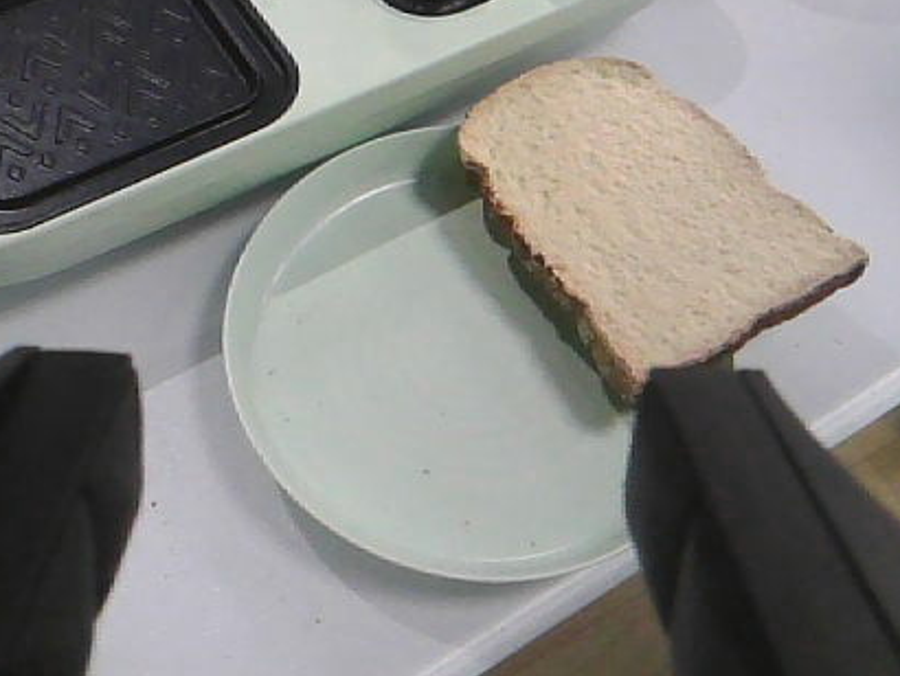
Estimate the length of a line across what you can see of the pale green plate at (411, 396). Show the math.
True span ~ 16.8 cm
Opposite edges: (294, 187), (529, 578)
Apparent span = sqrt((529 - 294)**2 + (578 - 187)**2) = 456 px
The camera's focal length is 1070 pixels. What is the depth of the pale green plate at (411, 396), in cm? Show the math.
Depth = focal length * true span / apparent span = 1070 * 16.8 / 456 = 39.4 cm
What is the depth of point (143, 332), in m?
0.407
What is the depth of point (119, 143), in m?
0.388
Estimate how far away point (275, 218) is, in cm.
41.4
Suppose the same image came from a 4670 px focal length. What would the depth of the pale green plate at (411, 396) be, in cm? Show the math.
Depth = focal length * true span / apparent span = 4670 * 16.8 / 456 = 172.1 cm
